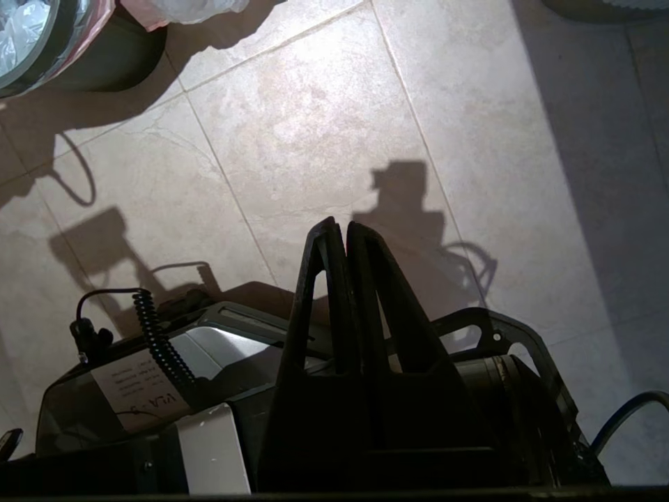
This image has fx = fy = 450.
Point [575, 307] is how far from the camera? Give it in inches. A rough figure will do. Depth: 29 in.
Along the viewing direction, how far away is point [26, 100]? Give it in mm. The depth is 697 mm.
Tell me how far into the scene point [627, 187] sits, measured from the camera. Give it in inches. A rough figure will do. That's 27 in.
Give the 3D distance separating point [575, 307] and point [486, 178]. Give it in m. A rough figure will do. I get 0.26 m.
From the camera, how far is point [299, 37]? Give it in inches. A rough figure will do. It's roughly 26 in from the lens.
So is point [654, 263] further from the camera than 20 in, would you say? yep
